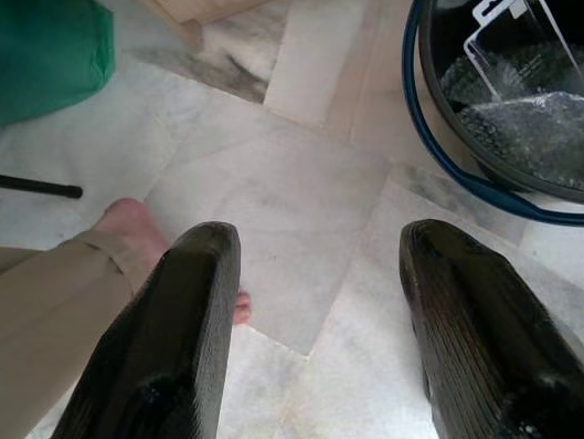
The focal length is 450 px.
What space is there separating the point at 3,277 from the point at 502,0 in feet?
1.95

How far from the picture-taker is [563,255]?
0.59 metres

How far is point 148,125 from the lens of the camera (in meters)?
0.80

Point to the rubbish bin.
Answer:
(450,159)

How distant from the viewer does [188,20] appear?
0.72 meters

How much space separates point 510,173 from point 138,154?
2.061ft

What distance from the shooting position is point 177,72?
2.596 ft

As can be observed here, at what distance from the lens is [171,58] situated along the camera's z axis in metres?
0.80

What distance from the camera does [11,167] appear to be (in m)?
0.87

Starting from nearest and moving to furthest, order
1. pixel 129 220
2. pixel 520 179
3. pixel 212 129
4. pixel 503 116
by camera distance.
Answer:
pixel 520 179, pixel 503 116, pixel 129 220, pixel 212 129

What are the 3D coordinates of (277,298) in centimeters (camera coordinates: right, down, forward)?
(-2.2, 11.7, 67.9)

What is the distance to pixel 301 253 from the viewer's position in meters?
0.68

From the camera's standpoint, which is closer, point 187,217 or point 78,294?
point 78,294

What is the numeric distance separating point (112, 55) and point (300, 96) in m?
0.40

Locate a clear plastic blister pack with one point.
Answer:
(517, 33)

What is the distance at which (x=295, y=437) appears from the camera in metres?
0.64

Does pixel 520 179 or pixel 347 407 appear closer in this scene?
pixel 520 179

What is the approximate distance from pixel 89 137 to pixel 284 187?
15.93 inches

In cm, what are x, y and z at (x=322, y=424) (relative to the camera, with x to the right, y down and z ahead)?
(4.2, 28.3, 63.1)
